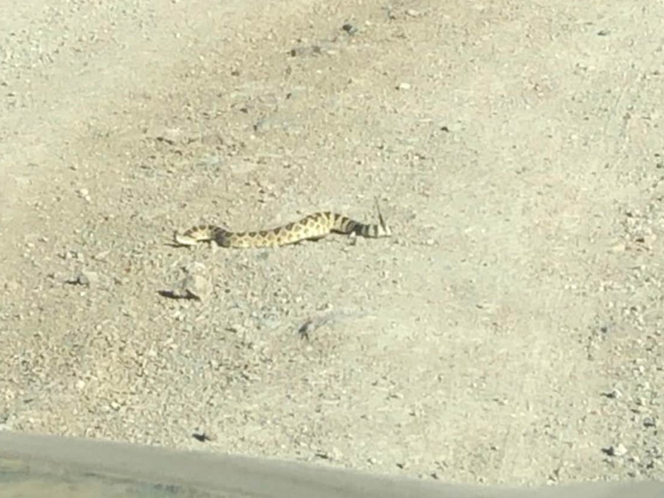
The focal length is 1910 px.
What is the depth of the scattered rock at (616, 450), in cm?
698.4
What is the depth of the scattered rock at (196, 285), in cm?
860.9
